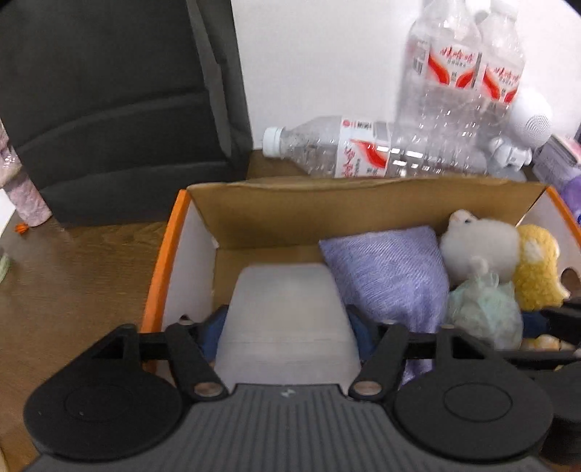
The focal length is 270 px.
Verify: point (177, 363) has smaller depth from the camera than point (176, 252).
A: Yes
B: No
A
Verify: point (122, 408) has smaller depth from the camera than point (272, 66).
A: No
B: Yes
B
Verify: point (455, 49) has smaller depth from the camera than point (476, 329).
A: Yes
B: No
B
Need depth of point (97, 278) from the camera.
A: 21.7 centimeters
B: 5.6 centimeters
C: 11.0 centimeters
A
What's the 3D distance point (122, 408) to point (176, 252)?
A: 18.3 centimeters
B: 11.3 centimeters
B
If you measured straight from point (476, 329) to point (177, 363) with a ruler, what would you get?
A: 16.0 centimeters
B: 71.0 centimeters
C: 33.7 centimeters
A
